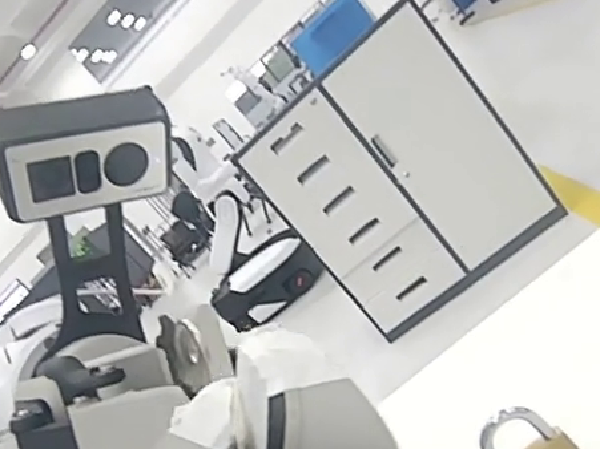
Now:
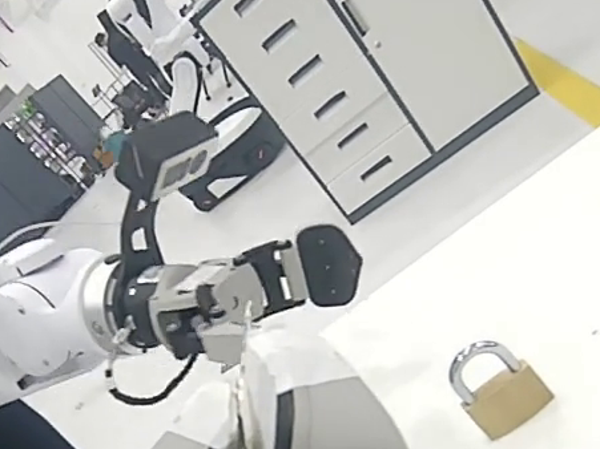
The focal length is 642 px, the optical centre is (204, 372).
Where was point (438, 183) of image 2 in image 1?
[473, 300]
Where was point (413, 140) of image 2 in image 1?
[446, 261]
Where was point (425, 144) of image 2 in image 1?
[458, 264]
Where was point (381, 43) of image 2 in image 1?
[409, 173]
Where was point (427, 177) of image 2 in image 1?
[462, 295]
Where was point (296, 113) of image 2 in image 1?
[331, 240]
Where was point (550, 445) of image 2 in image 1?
out of view
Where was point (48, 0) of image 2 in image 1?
hidden
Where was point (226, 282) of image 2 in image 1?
hidden
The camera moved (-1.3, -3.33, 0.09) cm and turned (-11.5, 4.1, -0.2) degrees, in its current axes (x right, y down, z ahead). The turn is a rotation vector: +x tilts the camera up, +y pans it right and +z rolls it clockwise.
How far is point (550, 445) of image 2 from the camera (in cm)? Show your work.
Match in image 1: out of view, so can't triangulate
Depth ≈ 34.7 cm
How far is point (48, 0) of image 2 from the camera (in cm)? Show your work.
Match in image 1: hidden, so can't triangulate
Depth ≈ 547.6 cm
